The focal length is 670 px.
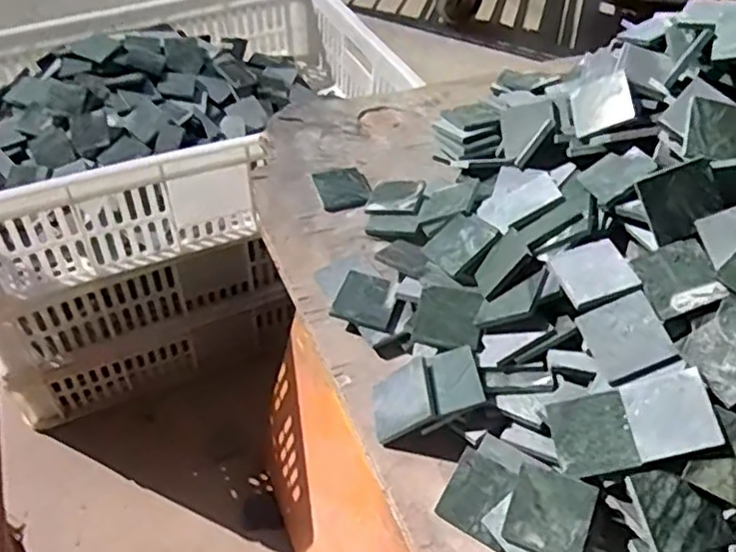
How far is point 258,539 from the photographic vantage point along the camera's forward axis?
3.105ft

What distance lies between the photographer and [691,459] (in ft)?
1.34

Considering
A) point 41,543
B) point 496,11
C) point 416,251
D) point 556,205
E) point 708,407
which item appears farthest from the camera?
point 496,11

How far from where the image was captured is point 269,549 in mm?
934

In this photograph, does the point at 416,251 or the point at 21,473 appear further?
the point at 21,473

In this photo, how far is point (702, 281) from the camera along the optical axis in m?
0.46

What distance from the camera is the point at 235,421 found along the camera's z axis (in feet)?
3.38

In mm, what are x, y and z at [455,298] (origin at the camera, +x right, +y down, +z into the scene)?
(69, 18, 529)

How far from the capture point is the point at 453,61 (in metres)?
1.85

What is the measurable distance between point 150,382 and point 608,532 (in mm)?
763

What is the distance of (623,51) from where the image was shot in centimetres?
60.1

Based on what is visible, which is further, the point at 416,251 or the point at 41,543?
the point at 41,543

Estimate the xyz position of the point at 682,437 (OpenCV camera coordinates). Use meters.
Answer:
(0.193, 0.099, 0.411)

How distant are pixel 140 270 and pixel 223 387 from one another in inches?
11.25

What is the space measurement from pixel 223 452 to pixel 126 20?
624mm

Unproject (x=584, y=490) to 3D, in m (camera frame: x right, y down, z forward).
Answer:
(0.137, 0.136, 0.425)

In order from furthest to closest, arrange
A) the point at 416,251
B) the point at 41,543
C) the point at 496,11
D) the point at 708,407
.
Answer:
the point at 496,11, the point at 41,543, the point at 416,251, the point at 708,407

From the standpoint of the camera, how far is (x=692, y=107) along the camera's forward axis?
0.47m

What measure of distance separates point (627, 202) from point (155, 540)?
76.7 cm

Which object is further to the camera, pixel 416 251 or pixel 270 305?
pixel 270 305

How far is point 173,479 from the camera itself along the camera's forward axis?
98.9cm

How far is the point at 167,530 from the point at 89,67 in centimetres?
63.0

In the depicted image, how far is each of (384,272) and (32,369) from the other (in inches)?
20.81
